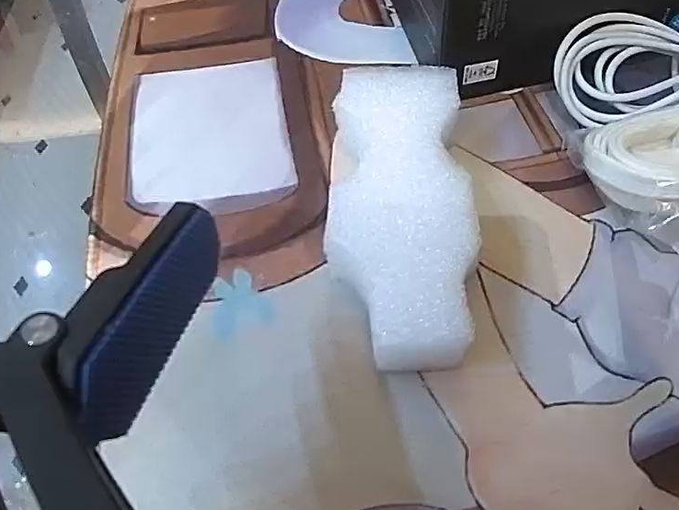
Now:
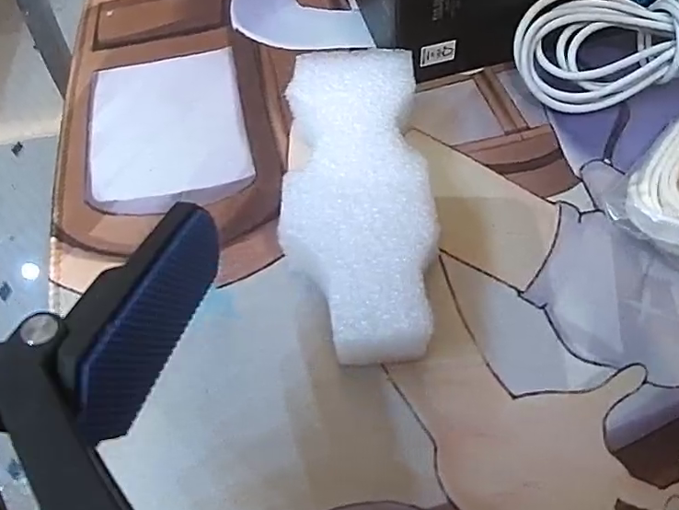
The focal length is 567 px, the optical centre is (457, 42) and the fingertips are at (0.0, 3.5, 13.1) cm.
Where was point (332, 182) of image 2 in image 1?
[378, 193]
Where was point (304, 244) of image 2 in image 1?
[349, 252]
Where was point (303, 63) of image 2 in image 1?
[349, 76]
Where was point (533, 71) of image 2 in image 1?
[571, 92]
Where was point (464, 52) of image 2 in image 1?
[505, 72]
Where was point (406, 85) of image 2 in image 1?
[450, 102]
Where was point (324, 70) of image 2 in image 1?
[370, 84]
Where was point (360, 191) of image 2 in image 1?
[404, 202]
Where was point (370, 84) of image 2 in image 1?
[416, 99]
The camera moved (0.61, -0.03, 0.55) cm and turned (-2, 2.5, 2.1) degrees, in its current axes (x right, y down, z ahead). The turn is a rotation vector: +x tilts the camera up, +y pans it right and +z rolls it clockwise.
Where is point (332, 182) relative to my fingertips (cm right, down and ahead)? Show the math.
Match in image 1: (378, 193)
Lens distortion: too large to triangulate
Depth by eye ≈ 13.7 cm
Right of the camera = (x − centre x) × depth / focal length = (332 − 457) × 13.7 / 567 = -3.0 cm
Down from the camera = (y − centre y) × depth / focal length = (182 − 42) × 13.7 / 567 = 3.4 cm
From the fingertips = (right, down, depth) − fingertips = (-3.0, 3.4, 13.7) − (0.0, 3.5, 13.1) = (-3.0, -0.1, 0.6) cm
Between the fingers? maybe
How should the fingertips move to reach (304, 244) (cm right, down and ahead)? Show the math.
Match in image 1: (349, 252)
Lens distortion: too large to triangulate
Depth by eye ≈ 12.4 cm
Right of the camera ≈ -3.6 cm
Down from the camera ≈ 4.8 cm
From the fingertips = (right, down, depth) − fingertips = (-3.6, 4.8, 12.4) − (0.0, 3.5, 13.1) = (-3.6, 1.3, -0.7) cm
Between the fingers? maybe
